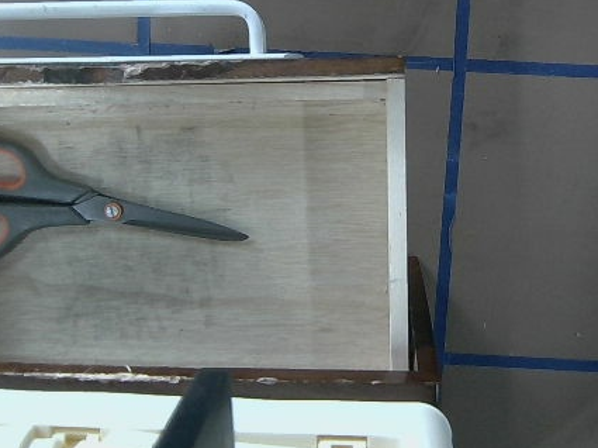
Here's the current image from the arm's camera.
### From the camera, how far is the scissors?
0.391 m

### what's the side-to-side gap from the fingers to the blade seen at [100, 209]
left 0.179 m

### How far must I translate sideways so my jaws align with the scissors?
left 0.232 m

### Along the tool's pointing axis, how far past the tip is the blade seen at [100, 209]?
0.227 m

